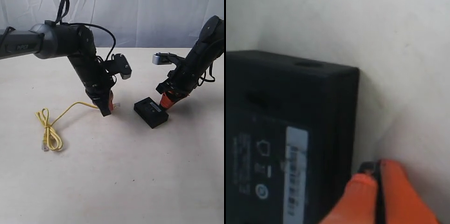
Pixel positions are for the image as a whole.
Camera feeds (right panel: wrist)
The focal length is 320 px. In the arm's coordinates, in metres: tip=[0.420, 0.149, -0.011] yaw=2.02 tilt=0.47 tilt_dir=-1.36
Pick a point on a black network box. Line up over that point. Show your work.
Black network box: pixel (273, 152)
Going straight down, the gripper lands at: (387, 177)
Offset right in the image: about -0.031 m
Offset up in the image: about 0.015 m
Image right, in the arm's axes = (cos(yaw), sin(yaw)) = (cos(2.02), sin(2.02)) = (-0.434, 0.901)
Image up, in the arm's axes = (-sin(yaw), cos(yaw)) = (-0.901, -0.434)
Move = offset right * image right + offset up * image up = -0.031 * (-0.434, 0.901) + 0.015 * (-0.901, -0.434) = (0.000, -0.034) m
Goal = tip + move = (0.420, 0.149) + (0.000, -0.034) = (0.420, 0.115) m
Distance to move = sqrt(0.000^2 + (-0.034)^2) = 0.034 m
Already lined up (within 0.02 m)? 0.034 >= 0.02, so no
